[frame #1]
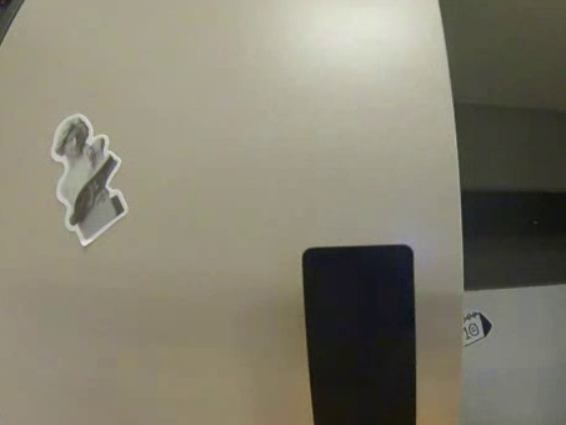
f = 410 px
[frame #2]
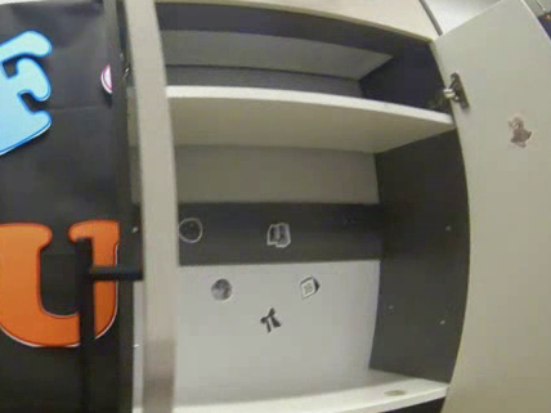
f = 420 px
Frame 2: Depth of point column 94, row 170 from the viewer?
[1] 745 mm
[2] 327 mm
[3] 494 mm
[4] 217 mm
1
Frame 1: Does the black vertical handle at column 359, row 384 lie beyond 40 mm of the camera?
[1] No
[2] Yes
2
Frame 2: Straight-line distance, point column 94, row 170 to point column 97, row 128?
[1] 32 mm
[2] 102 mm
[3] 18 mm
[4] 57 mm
2
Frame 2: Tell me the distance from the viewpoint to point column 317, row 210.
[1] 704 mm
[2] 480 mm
1
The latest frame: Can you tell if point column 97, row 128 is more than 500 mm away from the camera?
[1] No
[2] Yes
2
